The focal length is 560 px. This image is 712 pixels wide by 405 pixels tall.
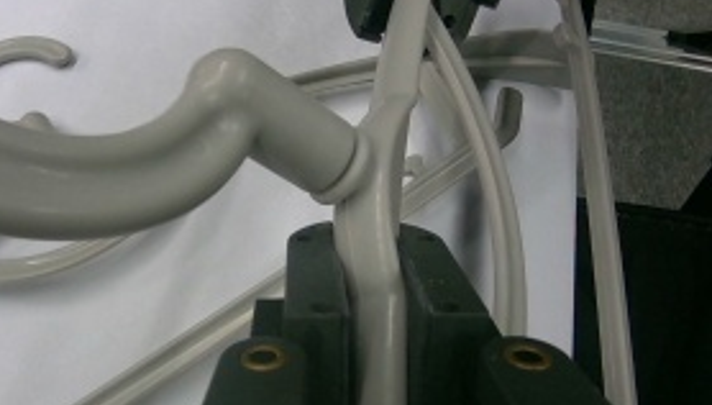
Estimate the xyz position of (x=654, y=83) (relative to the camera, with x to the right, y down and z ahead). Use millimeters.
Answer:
(630, -251, 1237)

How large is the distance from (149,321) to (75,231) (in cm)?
15.2

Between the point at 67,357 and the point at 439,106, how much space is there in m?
0.18

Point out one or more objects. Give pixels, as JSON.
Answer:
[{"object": "grey hanger", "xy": [375, 308]}]

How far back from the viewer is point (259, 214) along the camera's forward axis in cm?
22.8

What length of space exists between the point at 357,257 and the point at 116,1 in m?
0.25

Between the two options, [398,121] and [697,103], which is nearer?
[398,121]

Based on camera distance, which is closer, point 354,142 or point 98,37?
point 354,142

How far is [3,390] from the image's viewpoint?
18.3 centimetres

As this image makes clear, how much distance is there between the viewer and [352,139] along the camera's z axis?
0.301 ft

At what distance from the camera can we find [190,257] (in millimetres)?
216

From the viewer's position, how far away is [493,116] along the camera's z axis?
0.861ft

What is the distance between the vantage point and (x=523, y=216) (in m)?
0.24

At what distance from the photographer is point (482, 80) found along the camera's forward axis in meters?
0.27

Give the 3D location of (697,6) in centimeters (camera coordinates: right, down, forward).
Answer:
(76.8, -44.0, 133.0)

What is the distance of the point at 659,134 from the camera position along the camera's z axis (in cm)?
117.4

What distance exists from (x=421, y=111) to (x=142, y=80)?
0.13 meters
